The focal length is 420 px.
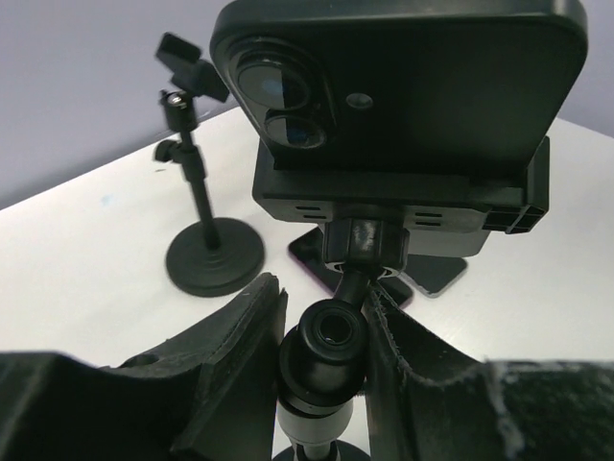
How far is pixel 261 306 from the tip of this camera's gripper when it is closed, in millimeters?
41

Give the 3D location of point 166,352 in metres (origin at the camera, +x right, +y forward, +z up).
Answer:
(-0.027, 0.080, -0.023)

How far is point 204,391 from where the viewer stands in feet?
0.229

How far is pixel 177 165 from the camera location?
62.3 cm

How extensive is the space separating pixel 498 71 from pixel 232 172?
545 millimetres

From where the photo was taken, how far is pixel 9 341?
16.58 inches

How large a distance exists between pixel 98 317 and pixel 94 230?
13.5cm

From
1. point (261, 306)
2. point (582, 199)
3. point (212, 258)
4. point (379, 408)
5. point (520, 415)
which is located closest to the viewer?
point (520, 415)

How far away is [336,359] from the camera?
0.372 feet

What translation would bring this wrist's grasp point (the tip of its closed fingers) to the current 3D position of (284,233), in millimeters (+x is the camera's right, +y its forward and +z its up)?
(-32, 368, 14)

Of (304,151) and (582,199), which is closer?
(304,151)

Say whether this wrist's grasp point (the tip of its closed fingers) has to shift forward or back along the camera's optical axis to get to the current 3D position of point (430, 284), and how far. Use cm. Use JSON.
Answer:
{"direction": "forward", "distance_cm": 29.8}

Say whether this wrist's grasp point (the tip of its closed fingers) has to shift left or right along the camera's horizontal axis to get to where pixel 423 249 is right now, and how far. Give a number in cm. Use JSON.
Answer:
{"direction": "right", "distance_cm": 4.2}

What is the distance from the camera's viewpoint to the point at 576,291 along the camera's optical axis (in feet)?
1.446

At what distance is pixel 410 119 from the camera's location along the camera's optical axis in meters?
0.110

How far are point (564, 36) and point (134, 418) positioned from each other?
0.097m

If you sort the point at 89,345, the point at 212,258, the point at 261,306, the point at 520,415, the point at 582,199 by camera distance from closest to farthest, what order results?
the point at 520,415 → the point at 261,306 → the point at 89,345 → the point at 212,258 → the point at 582,199

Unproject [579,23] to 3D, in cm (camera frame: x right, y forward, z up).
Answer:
(5.2, 7.6, 4.0)

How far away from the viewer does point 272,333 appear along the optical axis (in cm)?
12.5

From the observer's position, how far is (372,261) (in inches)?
5.48

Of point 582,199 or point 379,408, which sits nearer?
point 379,408

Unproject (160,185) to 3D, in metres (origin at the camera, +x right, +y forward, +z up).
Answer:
(-0.202, 0.592, 0.062)

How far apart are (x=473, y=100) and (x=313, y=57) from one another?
40 millimetres

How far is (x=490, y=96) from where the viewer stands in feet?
0.315

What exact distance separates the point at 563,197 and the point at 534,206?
0.520m

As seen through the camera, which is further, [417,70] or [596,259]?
[596,259]

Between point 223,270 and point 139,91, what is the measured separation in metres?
0.335
